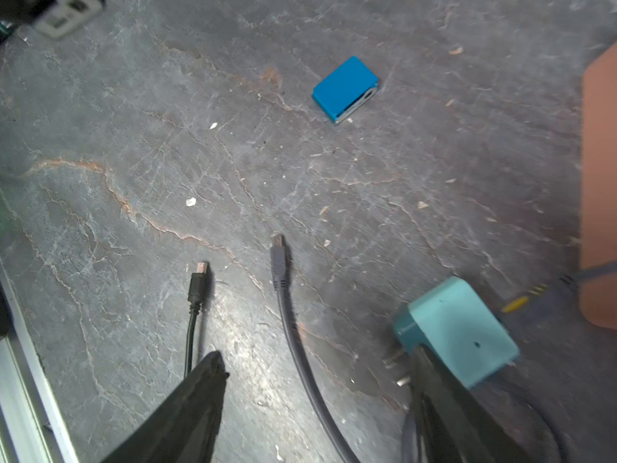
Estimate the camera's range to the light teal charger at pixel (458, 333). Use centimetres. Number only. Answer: 13.1
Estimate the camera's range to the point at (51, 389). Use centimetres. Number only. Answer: 19.0
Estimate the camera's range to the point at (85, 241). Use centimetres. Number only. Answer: 20.7
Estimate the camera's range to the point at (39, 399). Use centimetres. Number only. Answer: 19.1
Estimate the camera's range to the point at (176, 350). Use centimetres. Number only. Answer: 18.0
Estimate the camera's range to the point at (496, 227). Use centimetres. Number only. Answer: 16.3
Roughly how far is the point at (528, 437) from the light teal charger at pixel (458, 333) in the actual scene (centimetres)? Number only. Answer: 7.5
